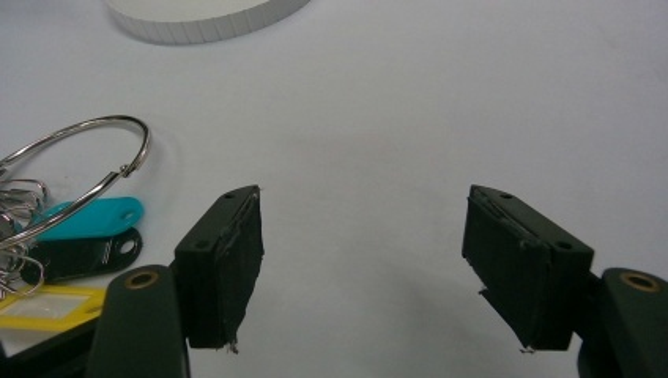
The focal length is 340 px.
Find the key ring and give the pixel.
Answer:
(74,169)

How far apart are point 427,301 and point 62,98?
0.23 metres

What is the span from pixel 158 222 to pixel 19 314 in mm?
55

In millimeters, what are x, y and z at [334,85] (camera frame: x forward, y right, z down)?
(193, 1, -58)

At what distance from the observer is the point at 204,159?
172 mm

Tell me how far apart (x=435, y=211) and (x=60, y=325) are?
0.481 feet

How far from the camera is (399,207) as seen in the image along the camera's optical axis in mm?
149

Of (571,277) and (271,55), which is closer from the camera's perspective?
(571,277)

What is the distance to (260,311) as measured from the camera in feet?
0.43

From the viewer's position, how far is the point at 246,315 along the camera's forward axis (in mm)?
129

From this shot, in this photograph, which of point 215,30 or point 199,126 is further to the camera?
point 215,30

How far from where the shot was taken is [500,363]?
0.12m

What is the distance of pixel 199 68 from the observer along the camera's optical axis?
0.21 meters

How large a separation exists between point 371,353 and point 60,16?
322 millimetres

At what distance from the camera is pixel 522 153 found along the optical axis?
16.0 centimetres

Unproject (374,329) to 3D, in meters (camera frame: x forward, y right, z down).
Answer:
(0.123, 0.015, 0.051)

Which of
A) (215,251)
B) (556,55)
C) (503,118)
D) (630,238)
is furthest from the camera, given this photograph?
(556,55)

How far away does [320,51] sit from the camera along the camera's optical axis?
0.691 ft
